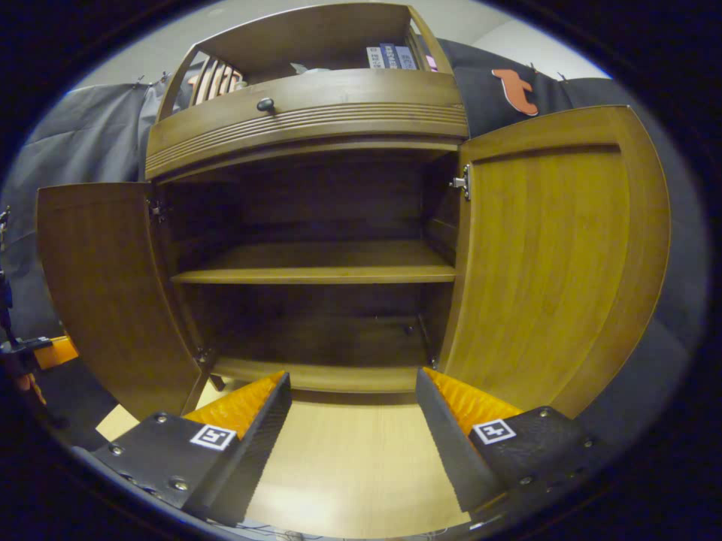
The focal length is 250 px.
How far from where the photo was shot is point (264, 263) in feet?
1.368

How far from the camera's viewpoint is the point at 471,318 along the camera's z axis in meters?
0.288

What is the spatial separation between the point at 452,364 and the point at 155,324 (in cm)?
50.1

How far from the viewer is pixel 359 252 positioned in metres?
0.470

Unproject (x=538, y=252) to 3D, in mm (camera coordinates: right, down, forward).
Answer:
(143, -18, 157)

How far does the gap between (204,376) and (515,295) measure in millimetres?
575

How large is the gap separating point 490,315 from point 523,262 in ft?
0.295

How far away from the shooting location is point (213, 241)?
0.477 metres

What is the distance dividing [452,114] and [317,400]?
26.40 inches

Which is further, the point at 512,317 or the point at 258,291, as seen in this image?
the point at 258,291

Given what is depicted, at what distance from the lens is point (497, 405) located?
0.088m

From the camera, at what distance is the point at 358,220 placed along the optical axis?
1.852ft

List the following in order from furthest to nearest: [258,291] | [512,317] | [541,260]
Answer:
1. [258,291]
2. [512,317]
3. [541,260]

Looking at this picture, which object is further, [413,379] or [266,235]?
[266,235]

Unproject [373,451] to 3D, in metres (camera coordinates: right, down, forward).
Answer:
(0.031, 0.405, 0.353)

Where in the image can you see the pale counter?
(348, 459)

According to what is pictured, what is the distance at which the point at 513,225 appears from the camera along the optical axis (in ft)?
0.619

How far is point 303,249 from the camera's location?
0.500 m
